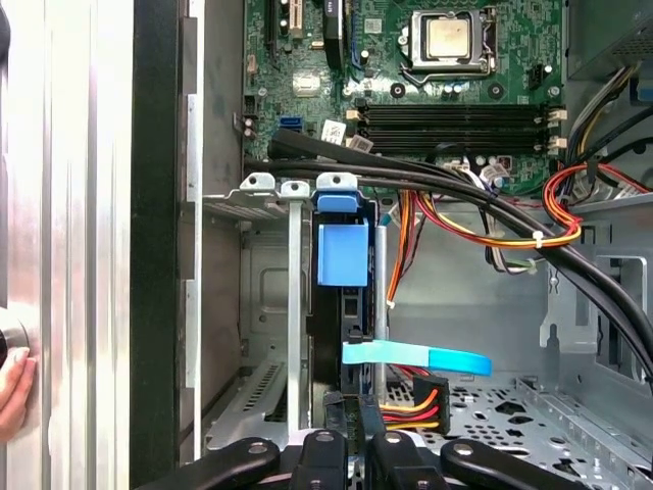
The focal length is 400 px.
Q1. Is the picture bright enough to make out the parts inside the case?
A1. Yes, the scene is well lit and the parts inside the case are easy to make out.

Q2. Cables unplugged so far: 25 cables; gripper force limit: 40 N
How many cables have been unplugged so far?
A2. 25 cables

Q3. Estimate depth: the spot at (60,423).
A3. 0.343 m

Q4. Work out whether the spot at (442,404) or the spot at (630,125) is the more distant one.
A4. the spot at (630,125)

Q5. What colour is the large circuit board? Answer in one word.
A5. Green

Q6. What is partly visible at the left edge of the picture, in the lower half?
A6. A person's fingers

